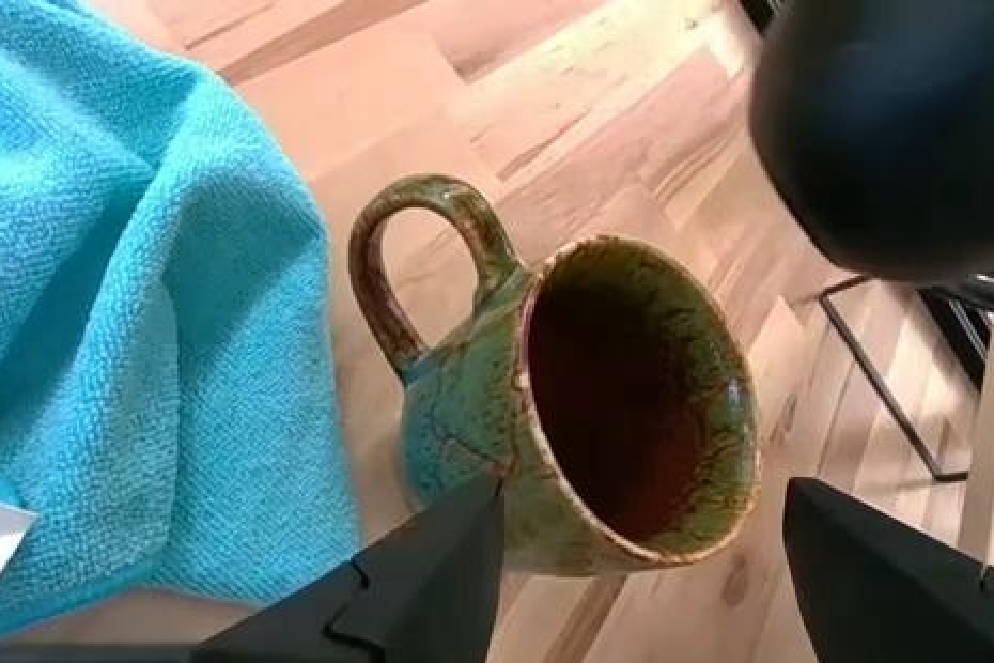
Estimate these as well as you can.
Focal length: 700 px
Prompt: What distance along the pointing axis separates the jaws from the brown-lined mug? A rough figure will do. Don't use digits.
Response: Sixteen centimetres

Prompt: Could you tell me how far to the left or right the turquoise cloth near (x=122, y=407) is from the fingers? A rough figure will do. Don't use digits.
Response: Left fourteen centimetres

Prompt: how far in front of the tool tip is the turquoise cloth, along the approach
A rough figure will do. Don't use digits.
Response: Seven centimetres

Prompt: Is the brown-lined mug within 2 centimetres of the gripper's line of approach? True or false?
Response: False

